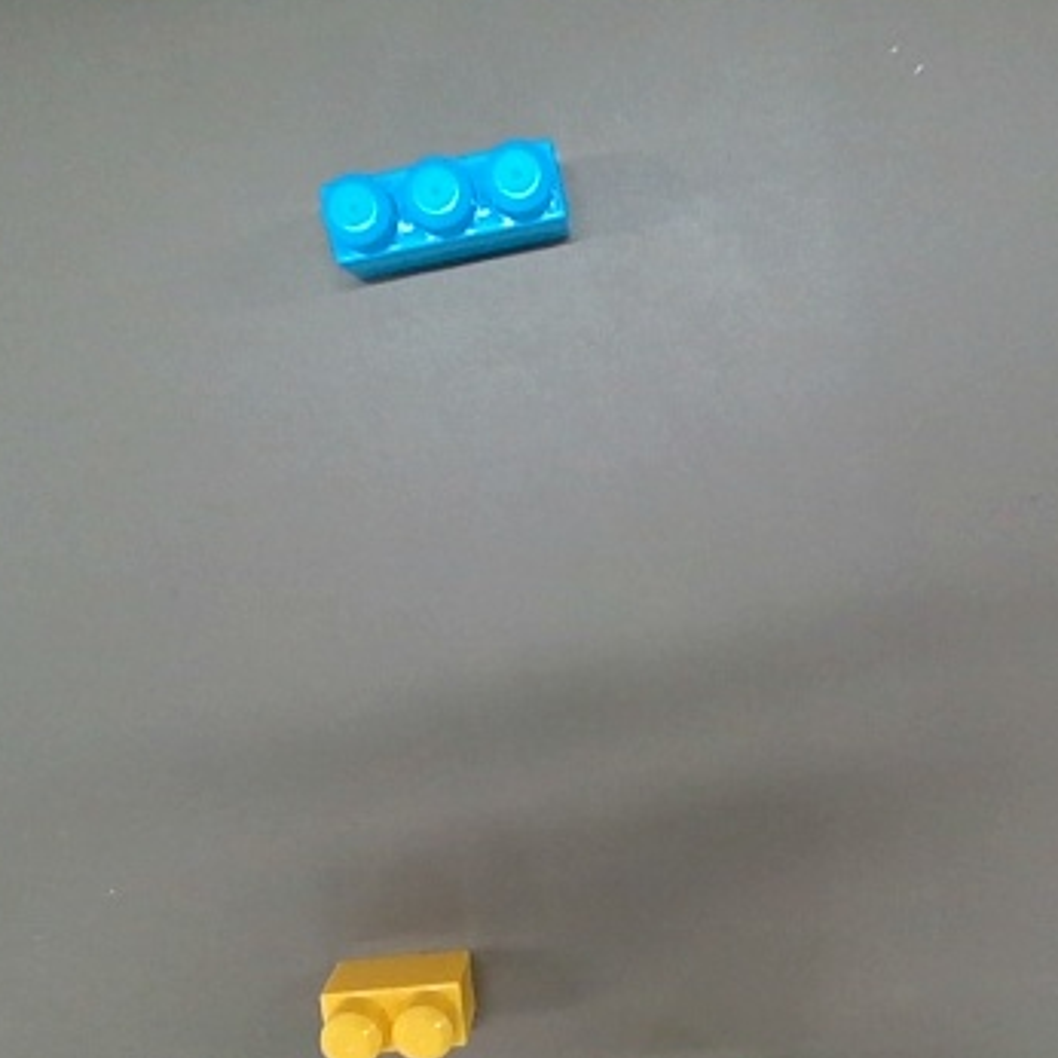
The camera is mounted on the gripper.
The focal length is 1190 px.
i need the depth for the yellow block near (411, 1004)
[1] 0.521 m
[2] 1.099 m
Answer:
[1] 0.521 m
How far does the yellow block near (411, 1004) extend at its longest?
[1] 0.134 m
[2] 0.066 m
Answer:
[2] 0.066 m
